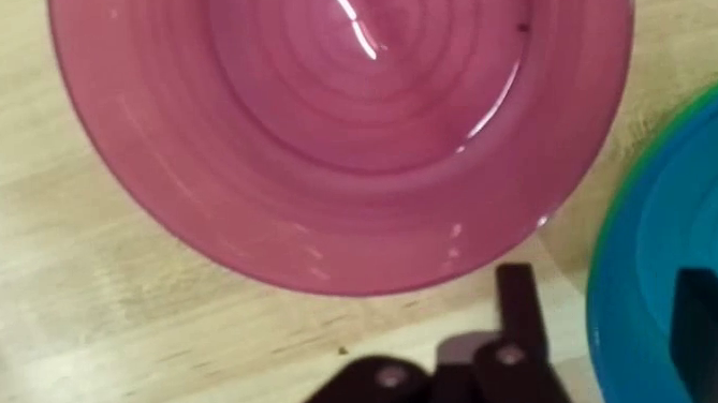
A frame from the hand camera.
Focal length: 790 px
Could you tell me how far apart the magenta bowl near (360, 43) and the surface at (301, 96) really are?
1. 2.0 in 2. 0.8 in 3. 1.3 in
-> 2
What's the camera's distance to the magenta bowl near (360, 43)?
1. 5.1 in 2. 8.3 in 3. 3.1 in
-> 2
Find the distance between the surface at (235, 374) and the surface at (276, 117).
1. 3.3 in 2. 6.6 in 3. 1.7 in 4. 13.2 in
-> 1
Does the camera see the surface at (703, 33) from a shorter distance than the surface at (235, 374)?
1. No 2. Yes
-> 2
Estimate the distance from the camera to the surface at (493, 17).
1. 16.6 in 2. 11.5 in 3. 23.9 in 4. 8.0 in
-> 4
